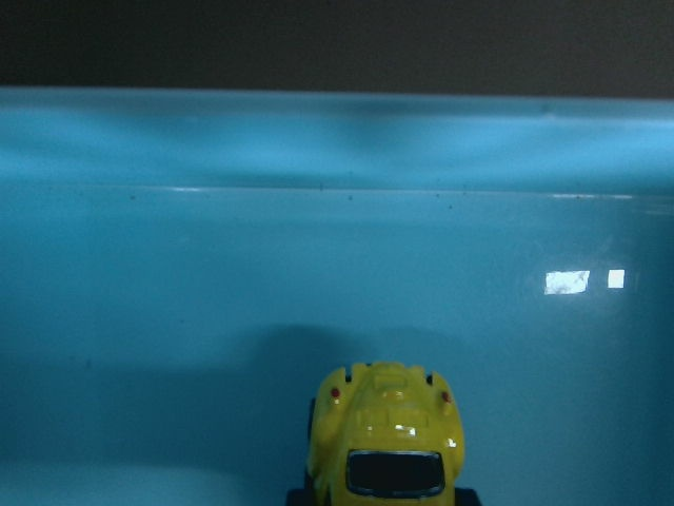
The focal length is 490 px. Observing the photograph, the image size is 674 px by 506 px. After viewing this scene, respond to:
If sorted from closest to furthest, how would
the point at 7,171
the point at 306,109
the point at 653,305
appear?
the point at 306,109, the point at 7,171, the point at 653,305

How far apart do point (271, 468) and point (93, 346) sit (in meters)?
0.08

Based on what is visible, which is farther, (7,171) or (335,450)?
(7,171)

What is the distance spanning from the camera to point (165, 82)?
0.18 metres

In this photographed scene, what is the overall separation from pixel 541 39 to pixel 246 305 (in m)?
0.15

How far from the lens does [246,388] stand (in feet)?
0.61

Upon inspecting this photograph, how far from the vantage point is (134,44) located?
0.18 metres

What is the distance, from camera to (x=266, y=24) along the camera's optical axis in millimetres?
178

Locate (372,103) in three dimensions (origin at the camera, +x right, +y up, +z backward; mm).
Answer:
(7, 31, -103)

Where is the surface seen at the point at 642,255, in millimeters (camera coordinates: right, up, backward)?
(116, -2, -185)

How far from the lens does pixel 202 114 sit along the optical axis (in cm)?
10.6

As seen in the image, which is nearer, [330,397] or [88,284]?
[330,397]

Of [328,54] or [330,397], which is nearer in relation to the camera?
[330,397]

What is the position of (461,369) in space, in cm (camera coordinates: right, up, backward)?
(4.7, -4.5, -18.7)

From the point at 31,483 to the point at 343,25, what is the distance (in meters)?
0.21

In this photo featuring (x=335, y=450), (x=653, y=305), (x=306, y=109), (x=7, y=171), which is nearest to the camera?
(x=306, y=109)

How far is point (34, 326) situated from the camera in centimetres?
18.3

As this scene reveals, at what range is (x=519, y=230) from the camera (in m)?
0.18

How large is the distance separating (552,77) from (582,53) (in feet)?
0.05

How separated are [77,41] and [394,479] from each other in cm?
18.1

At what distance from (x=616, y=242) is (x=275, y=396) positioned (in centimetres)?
14.2

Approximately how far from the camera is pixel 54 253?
18.1 centimetres

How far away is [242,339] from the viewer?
185mm
